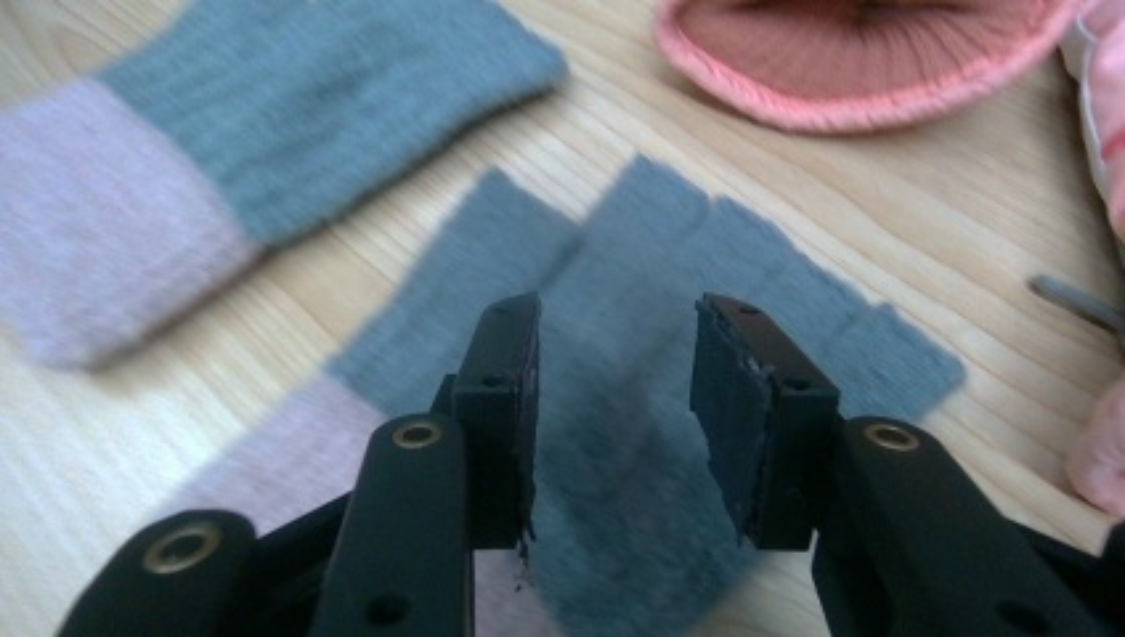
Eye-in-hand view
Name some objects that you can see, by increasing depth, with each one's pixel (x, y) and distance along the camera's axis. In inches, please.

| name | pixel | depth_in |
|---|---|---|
| pink fabric item | [1097, 460] | 4.6 |
| pink fabric item | [306, 455] | 5.1 |
| pink fabric item | [110, 229] | 5.3 |
| pink fabric item | [786, 65] | 6.3 |

